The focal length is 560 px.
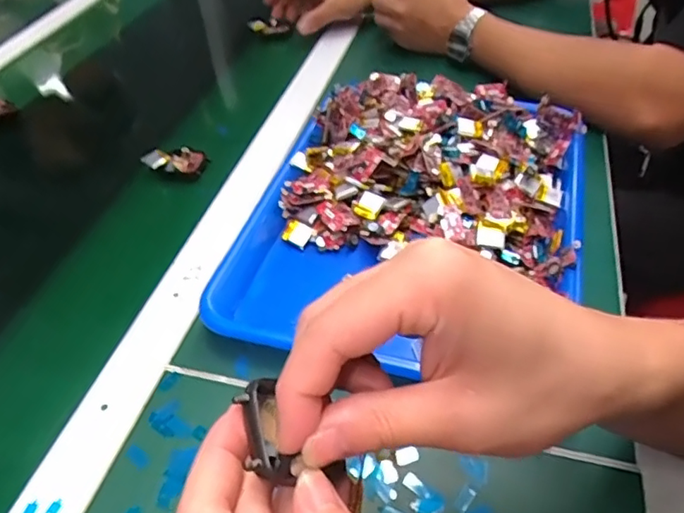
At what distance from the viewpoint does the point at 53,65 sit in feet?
4.30

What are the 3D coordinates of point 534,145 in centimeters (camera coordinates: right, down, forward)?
(16.9, -9.8, 49.6)

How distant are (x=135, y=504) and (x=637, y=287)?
704mm

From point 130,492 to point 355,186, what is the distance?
0.27 metres

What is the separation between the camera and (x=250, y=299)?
40.9 cm

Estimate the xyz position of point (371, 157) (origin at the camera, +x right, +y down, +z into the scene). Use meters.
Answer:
(0.024, -0.080, 0.457)

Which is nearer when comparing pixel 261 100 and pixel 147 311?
pixel 147 311

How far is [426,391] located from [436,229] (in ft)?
0.83

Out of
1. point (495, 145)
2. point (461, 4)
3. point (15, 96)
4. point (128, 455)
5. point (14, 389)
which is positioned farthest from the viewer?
point (15, 96)

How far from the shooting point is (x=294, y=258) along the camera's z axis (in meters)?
0.45

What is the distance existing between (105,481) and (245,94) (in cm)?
114.5

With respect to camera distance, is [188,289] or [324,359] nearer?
[324,359]

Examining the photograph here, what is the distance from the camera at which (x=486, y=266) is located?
19.1 cm

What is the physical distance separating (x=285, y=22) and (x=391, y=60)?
6.05 inches

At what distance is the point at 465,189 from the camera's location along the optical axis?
431 millimetres

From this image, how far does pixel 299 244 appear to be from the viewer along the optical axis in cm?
45.2

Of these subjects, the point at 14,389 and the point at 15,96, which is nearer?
the point at 14,389

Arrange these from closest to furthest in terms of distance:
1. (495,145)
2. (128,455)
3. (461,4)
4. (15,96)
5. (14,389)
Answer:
(128,455), (14,389), (495,145), (461,4), (15,96)

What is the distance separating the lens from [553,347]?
0.19m

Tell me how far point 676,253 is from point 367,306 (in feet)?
2.12

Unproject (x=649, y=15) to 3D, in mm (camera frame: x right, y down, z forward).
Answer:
(419, -330, 770)

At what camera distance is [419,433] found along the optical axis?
189 millimetres

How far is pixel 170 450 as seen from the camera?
34.1 cm
